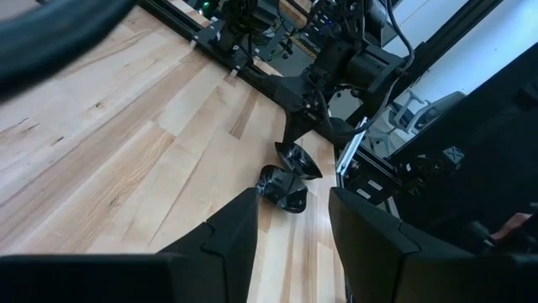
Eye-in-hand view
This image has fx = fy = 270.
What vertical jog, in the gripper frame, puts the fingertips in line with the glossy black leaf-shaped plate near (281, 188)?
down by 0.135 metres
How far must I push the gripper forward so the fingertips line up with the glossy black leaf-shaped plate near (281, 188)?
0.278 metres
